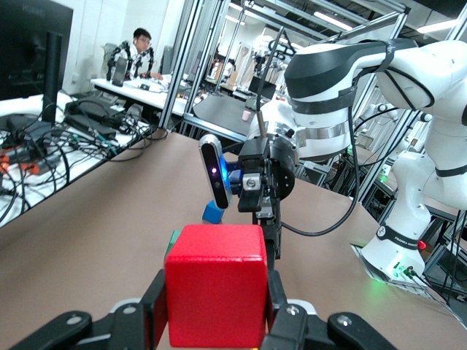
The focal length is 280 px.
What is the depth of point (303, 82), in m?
0.43
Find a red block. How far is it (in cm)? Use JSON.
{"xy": [216, 262], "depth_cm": 12.8}
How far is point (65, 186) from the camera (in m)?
0.77
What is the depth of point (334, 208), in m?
1.41
